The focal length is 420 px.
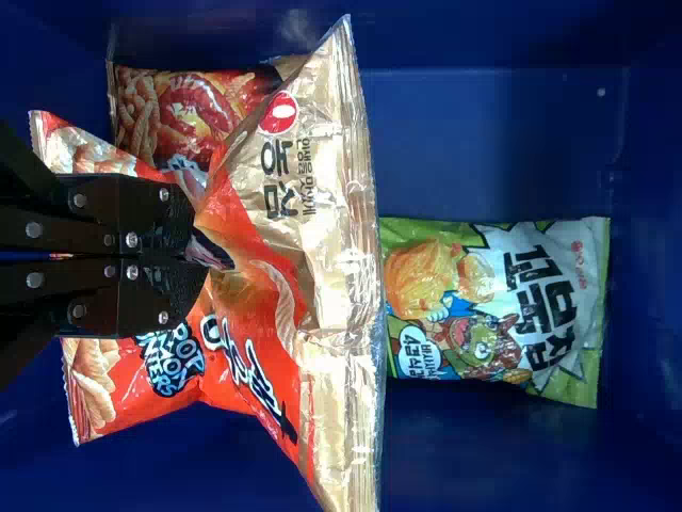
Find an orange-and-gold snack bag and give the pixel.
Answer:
(261,288)

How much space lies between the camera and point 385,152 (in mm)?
240

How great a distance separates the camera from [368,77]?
0.239m

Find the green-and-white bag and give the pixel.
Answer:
(497, 310)

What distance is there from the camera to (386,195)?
241mm
